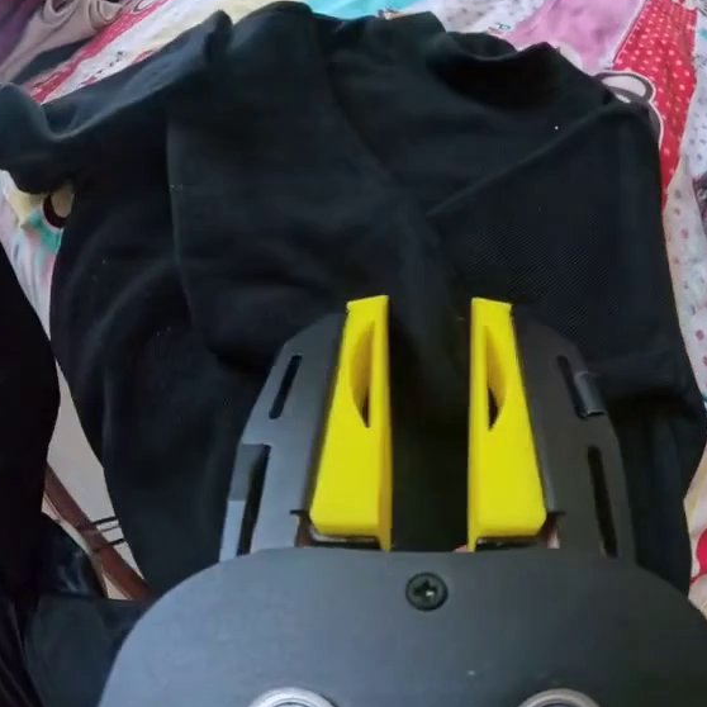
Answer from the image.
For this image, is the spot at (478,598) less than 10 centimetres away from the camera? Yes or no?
Yes
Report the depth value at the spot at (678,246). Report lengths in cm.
The depth is 21 centimetres.
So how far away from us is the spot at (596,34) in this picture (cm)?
26 centimetres, roughly.
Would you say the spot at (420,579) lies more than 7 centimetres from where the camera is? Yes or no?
No
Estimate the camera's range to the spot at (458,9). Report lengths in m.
Somewhere near 0.29 metres.
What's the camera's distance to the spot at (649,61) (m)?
It's roughly 0.24 metres from the lens.
